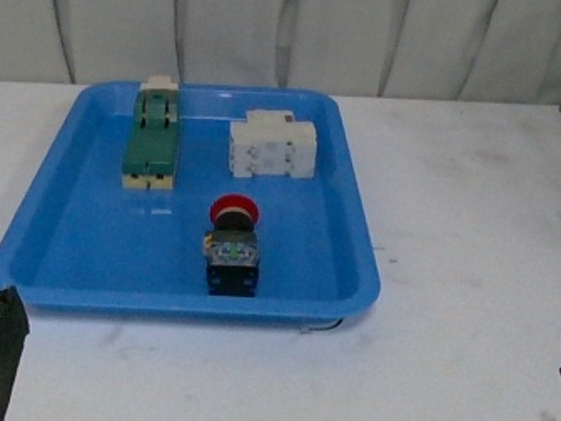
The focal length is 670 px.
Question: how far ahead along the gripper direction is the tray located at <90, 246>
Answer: 13 inches

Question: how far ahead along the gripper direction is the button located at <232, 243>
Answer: 12 inches

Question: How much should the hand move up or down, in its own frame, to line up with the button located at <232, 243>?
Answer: down by 8 inches

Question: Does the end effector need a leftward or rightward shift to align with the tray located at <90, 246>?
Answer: left

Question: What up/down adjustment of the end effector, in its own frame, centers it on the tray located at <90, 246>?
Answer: down by 10 inches

